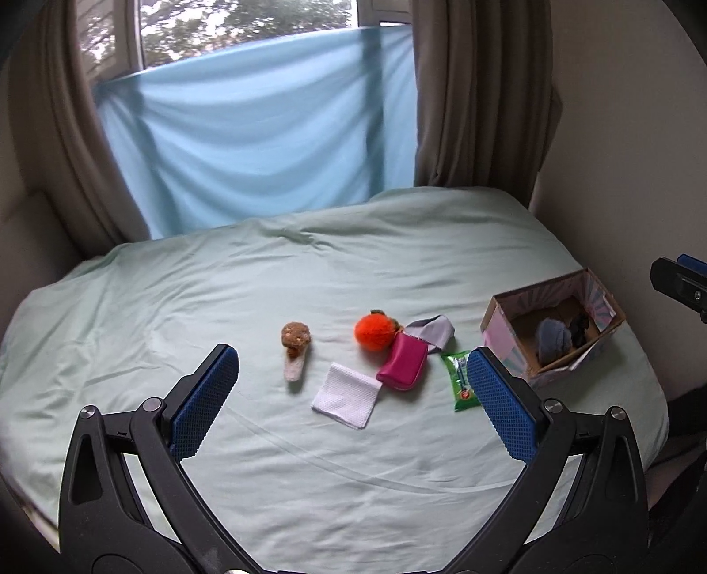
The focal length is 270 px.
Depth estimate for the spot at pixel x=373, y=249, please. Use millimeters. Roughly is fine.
Approx. 726 mm
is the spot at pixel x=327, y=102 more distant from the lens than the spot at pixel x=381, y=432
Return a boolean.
True
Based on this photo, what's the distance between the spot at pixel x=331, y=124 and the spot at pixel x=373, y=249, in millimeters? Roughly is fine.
Approx. 545 mm
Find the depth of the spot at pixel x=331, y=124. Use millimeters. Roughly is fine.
Approx. 917 mm
